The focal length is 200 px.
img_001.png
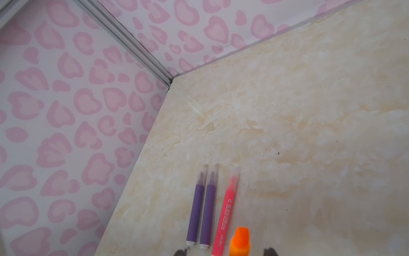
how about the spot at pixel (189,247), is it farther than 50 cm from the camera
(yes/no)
no
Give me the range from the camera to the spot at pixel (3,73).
52.1 cm
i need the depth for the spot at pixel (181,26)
60.9 cm
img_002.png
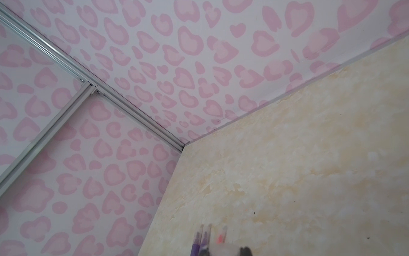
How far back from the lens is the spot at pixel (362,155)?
27.5 cm
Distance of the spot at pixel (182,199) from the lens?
61.3 cm
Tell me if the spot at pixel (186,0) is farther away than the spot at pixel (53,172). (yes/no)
no
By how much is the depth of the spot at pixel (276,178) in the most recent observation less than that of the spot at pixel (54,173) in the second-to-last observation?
18.6 cm
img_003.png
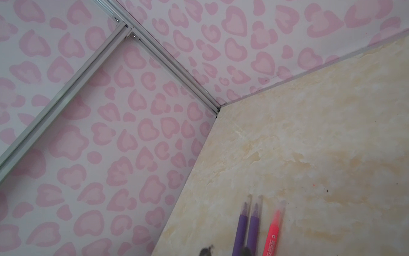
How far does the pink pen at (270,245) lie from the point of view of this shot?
29.3 cm
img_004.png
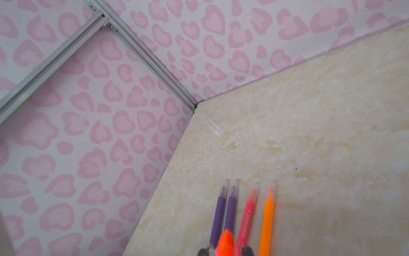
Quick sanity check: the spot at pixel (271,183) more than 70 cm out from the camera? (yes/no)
no
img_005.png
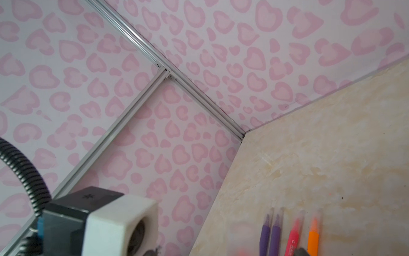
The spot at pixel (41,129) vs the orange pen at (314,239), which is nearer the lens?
the orange pen at (314,239)
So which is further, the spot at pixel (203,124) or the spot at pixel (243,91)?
the spot at pixel (203,124)
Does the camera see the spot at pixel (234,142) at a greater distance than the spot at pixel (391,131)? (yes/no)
yes
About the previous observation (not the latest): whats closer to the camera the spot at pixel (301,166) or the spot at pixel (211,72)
the spot at pixel (301,166)
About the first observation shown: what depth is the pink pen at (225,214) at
30.7 cm
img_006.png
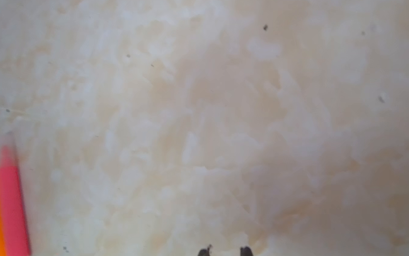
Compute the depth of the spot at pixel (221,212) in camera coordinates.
14.3 cm
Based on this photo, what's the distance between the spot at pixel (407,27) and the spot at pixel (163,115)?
17.2 cm
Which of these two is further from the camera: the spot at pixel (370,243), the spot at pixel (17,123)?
the spot at pixel (17,123)
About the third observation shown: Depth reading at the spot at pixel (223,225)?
41.1 cm
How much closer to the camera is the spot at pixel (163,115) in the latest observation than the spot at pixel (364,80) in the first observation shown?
10.4 cm
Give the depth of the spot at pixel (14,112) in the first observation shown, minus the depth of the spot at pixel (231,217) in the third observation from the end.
16.6 cm
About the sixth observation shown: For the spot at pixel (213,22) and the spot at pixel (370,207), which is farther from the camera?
the spot at pixel (213,22)
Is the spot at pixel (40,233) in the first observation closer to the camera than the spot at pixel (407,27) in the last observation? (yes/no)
no
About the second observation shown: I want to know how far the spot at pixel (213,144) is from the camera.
66.6 cm
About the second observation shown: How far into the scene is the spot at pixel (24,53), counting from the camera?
70.7 cm
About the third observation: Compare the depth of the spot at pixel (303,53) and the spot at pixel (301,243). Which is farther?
the spot at pixel (303,53)
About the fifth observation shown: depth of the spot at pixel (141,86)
78.1 cm
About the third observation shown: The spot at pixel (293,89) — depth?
49.8 cm
